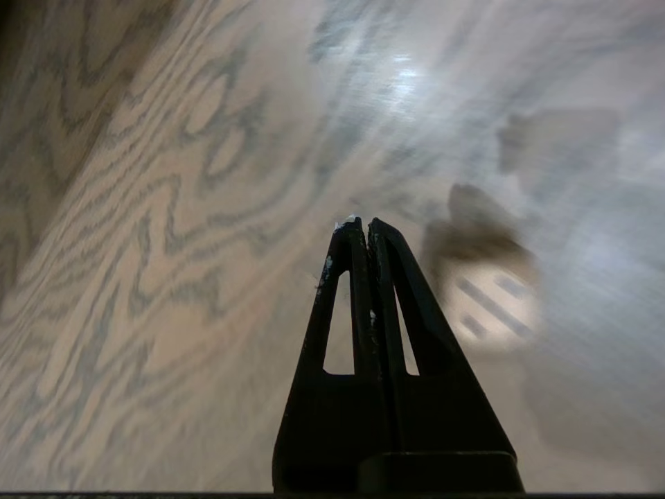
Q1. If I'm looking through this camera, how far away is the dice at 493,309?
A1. 305 mm

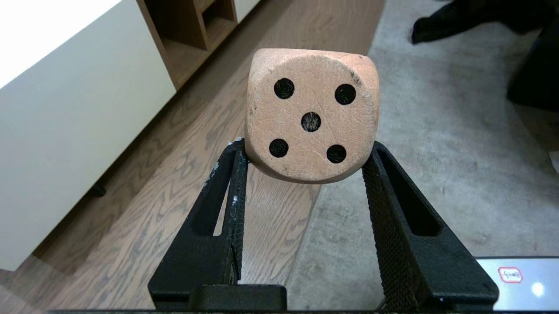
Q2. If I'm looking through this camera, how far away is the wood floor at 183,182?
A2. 820 mm

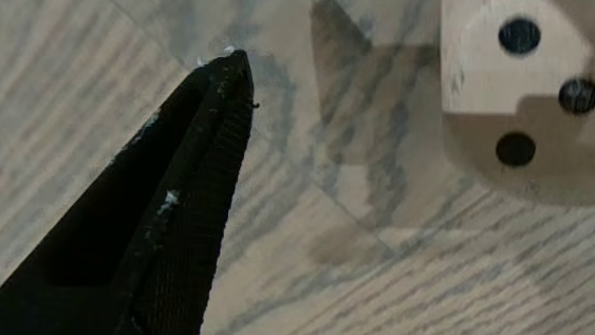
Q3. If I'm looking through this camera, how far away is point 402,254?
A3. 209 mm

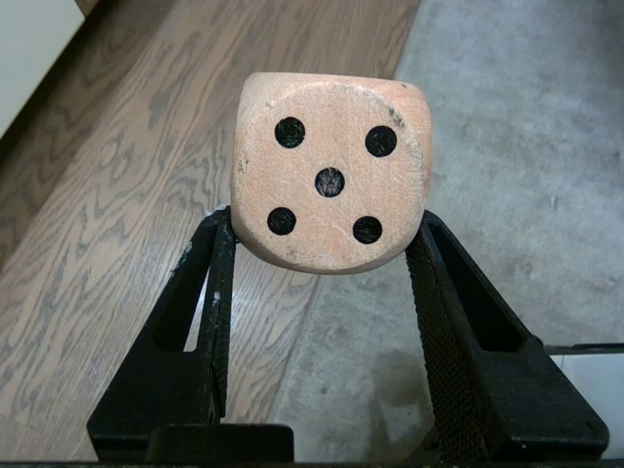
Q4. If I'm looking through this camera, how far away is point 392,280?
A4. 669 mm

